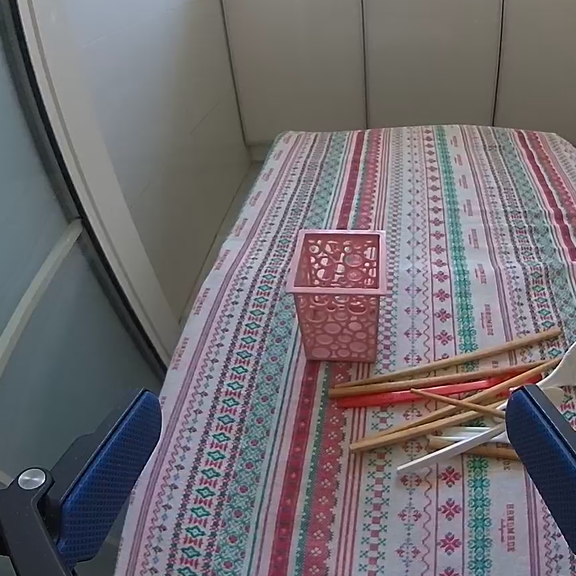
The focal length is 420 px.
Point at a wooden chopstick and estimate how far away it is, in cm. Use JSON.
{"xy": [552, 333], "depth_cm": 38.9}
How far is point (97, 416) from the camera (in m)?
0.408
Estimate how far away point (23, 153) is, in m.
0.290
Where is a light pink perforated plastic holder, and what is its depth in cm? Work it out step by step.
Position in the image: (338, 269)
Endpoints: (336, 360), (338, 230)
Span in the image = √((338 - 336)² + (360 - 230)²) = 130 px
Physical span ≈ 11.9 cm
Depth = focal length · physical span / span in the image = 420 · 11.9 / 130 = 38.4 cm
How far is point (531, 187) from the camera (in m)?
0.602
